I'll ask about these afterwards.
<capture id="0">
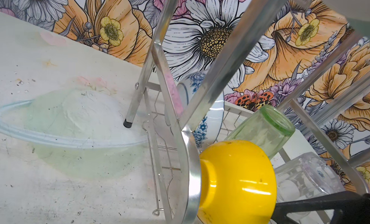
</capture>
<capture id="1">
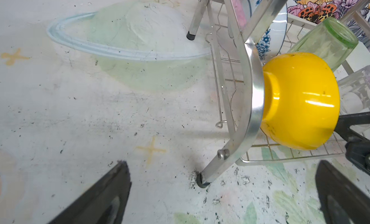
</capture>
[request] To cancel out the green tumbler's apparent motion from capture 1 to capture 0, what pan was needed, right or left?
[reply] left
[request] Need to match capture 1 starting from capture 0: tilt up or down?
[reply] down
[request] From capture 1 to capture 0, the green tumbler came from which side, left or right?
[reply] right
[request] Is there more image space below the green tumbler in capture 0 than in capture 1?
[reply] no
